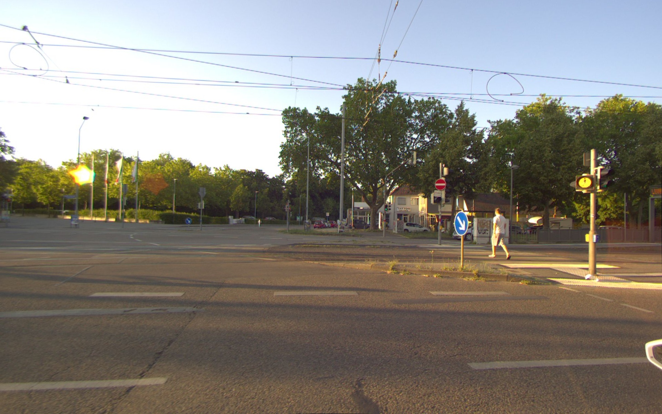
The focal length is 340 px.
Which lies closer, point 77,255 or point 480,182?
point 77,255

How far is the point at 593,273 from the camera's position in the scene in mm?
8921

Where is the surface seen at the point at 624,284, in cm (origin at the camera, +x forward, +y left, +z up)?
(787, -676, -168)

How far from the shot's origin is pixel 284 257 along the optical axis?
392 inches

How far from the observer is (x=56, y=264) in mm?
7777

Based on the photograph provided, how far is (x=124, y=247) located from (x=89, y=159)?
241 feet

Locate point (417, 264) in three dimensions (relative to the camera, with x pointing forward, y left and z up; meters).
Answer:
(8.80, -2.19, -1.38)

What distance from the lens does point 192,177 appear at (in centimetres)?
7260

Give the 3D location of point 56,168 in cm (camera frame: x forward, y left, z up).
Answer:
(6740, 5504, 779)

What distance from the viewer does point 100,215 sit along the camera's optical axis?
177 ft

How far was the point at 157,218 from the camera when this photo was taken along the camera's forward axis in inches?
1913

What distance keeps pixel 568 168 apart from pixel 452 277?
31.0 metres

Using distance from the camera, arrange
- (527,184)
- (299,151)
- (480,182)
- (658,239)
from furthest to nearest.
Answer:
(299,151), (527,184), (480,182), (658,239)

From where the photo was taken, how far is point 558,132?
32979mm

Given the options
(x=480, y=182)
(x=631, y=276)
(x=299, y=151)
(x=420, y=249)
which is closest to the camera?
(x=631, y=276)

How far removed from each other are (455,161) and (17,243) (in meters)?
28.7

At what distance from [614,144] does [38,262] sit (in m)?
51.6

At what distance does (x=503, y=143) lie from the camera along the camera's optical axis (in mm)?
38432

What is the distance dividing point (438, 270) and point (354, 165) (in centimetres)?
2716

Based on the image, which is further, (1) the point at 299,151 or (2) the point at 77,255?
(1) the point at 299,151

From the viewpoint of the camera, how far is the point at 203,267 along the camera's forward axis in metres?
8.11

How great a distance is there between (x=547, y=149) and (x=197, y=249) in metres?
35.1

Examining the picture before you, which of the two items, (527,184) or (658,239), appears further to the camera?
(527,184)
